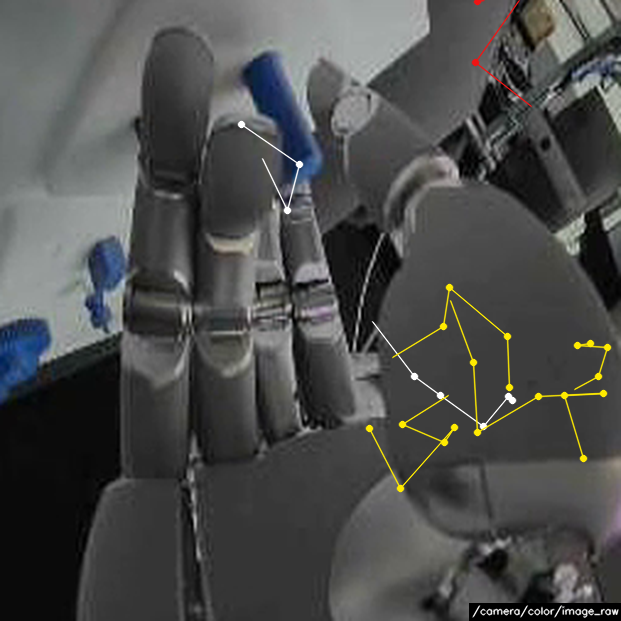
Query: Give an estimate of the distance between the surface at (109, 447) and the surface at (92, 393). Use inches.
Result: 4.2 inches.
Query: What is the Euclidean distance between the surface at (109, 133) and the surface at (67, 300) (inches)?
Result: 5.6 inches.
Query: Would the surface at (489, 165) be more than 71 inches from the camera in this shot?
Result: No.
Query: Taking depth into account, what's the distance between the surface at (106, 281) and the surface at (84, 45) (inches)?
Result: 4.3 inches.
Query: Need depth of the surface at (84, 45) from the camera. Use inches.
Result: 2.7 inches.
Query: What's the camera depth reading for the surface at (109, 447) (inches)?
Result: 27.3 inches.
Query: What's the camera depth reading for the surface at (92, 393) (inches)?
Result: 27.6 inches.
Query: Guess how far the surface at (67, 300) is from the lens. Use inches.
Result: 7.8 inches.
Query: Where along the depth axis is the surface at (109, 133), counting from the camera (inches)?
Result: 4.0 inches.
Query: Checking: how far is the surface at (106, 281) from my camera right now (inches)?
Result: 6.2 inches.
